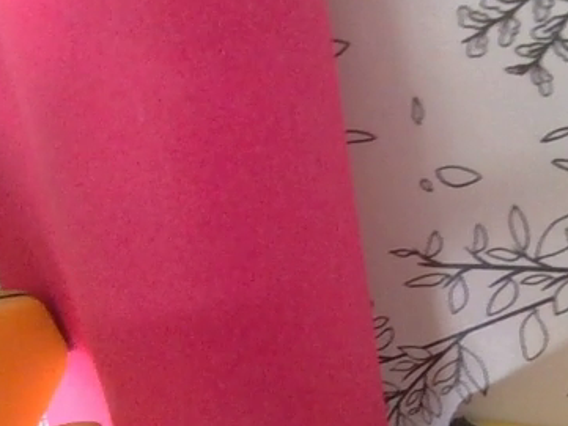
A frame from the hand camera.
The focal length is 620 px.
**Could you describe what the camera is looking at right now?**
A broad, flat pink surface fills most of the left and middle of the view, with a rounded orange object poking in at the lower left. To the right is a pale surface decorated with dark line drawings of leafy branches and loose leaves.

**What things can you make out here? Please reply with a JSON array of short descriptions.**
["flat pink surface", "orange object at the lower left edge", "pale surface with a leafy branch pattern"]

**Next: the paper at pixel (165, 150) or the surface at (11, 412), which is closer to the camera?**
paper at pixel (165, 150)

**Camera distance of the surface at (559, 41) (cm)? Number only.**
6.9

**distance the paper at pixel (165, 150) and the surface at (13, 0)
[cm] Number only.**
2.6

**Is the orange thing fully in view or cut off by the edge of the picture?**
Cut off by the edge

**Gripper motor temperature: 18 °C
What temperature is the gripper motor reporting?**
18 °C

